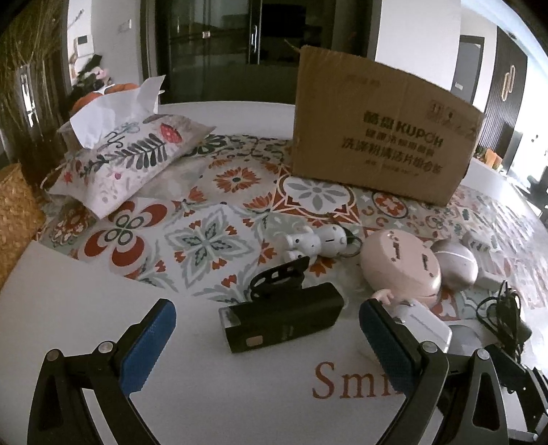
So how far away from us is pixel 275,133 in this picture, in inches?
~14.5 inches
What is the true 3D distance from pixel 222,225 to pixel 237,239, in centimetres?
~2.2 centimetres
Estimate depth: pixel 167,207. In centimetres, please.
~20.9 centimetres
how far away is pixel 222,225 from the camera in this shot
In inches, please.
~7.7 inches
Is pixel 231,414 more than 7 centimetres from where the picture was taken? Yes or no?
Yes
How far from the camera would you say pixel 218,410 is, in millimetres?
~88 millimetres
